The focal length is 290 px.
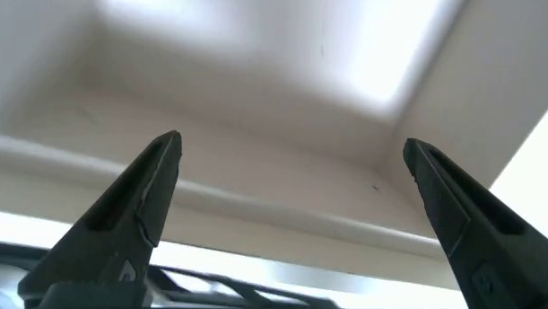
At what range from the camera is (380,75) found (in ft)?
1.05

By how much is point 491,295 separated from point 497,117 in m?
0.19

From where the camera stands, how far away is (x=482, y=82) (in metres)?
0.24

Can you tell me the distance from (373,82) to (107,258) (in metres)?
0.31

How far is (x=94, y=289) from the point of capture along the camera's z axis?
63mm

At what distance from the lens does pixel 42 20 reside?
0.653 ft

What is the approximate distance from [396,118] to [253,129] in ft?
0.55

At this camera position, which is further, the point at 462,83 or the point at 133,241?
the point at 462,83

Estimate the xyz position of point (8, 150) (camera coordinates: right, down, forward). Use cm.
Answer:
(-15.8, -0.2, 17.4)

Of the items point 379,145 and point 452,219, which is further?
point 379,145

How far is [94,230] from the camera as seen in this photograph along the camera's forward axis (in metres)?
0.08

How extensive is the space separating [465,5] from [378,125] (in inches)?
5.55

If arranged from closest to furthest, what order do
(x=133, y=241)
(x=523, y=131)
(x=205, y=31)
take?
(x=133, y=241) → (x=523, y=131) → (x=205, y=31)

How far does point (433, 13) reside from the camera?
0.30 meters

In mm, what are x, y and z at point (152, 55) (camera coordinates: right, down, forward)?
(-116, -95, 280)

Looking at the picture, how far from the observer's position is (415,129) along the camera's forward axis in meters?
0.31

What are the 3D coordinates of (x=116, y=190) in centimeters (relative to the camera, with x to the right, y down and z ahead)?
(-4.6, 1.1, 8.5)

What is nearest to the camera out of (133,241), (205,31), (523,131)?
(133,241)

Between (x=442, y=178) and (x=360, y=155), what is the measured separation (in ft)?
0.82

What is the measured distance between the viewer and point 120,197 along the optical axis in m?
0.09

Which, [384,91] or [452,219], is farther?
[384,91]

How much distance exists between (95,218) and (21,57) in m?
0.18

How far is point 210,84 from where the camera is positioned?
29.9 centimetres
